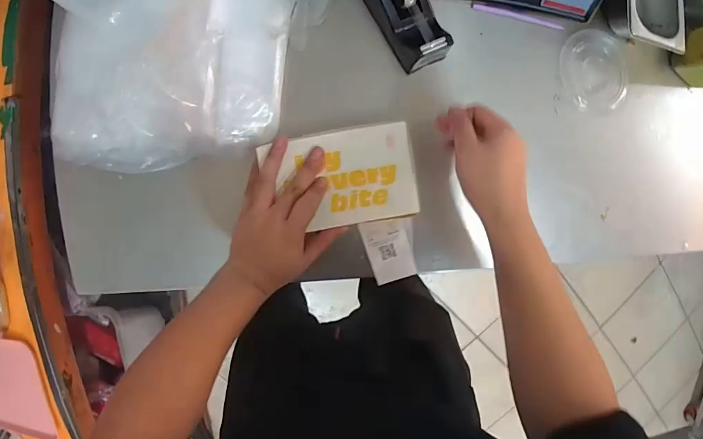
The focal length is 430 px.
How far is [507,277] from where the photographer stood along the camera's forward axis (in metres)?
0.389

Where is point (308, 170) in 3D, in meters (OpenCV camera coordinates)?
(-0.050, -0.057, 0.491)

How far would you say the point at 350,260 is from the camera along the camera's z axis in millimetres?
572

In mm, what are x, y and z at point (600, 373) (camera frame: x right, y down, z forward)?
(239, 145, 343)

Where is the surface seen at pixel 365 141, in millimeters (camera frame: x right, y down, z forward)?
(15, -91, 497)

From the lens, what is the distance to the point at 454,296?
1.503 meters

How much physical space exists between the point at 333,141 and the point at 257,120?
0.332ft

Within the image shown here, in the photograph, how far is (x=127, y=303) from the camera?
3.732 feet

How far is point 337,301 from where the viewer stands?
144.6cm

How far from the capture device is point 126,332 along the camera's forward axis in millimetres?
1072

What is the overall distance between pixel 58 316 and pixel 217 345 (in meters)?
0.478

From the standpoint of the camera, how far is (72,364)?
27.12 inches

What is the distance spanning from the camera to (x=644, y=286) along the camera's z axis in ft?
5.087

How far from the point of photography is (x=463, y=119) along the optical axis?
0.419 m
